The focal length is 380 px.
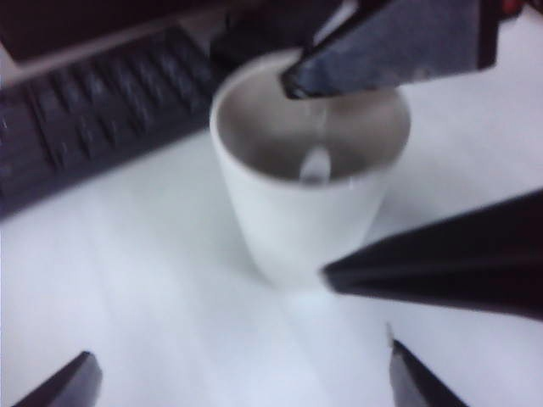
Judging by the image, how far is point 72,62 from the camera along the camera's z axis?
0.35 m

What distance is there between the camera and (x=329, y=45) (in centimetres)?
11.9

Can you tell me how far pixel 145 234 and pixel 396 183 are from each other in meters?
0.19

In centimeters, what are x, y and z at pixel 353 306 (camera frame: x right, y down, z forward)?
(4.7, 6.4, 24.1)

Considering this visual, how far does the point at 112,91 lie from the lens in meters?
0.32

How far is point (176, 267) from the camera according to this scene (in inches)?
10.23

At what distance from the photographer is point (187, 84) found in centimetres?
32.2

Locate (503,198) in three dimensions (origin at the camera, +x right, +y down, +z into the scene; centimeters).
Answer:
(16.4, -0.4, 28.2)

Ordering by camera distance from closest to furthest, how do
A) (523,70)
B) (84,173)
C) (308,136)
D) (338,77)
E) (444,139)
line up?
(338,77)
(308,136)
(84,173)
(444,139)
(523,70)

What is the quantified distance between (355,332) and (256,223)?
0.11m

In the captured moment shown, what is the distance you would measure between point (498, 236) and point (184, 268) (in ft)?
0.72

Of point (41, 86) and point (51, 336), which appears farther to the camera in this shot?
point (41, 86)

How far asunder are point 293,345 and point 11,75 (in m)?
0.38

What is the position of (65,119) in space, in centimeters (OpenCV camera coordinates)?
(-16.8, -6.8, 30.6)

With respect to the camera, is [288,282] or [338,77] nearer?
[338,77]

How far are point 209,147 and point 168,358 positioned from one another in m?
0.17

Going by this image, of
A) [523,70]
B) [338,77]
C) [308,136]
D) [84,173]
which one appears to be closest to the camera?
[338,77]

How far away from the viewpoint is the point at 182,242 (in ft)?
0.89

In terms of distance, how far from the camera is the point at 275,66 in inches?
7.04

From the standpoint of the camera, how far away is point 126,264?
0.26 meters

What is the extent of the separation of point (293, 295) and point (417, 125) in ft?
0.61

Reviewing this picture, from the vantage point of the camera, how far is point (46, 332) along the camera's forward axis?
0.782ft
